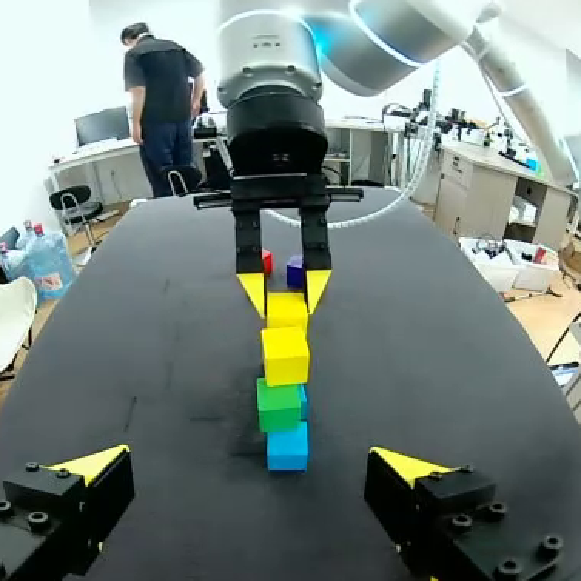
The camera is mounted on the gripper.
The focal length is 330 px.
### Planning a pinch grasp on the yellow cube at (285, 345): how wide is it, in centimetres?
3.1 centimetres

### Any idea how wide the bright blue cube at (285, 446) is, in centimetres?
3.0 centimetres

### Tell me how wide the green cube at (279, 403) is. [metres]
0.029 metres

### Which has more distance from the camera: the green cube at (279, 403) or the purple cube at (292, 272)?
the purple cube

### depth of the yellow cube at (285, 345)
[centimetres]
22.7 centimetres

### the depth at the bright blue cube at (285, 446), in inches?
9.0 inches

